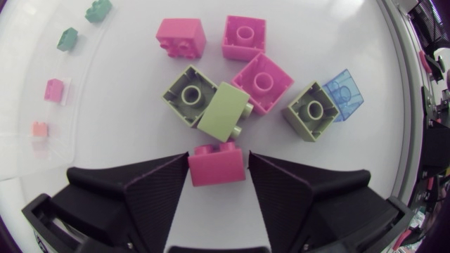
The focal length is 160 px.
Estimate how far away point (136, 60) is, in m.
0.136
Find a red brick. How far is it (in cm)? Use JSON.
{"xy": [219, 165], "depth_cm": 9.2}
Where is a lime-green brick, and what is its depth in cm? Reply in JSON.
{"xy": [225, 112], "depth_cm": 9.2}
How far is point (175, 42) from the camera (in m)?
0.107
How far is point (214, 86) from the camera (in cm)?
10.2
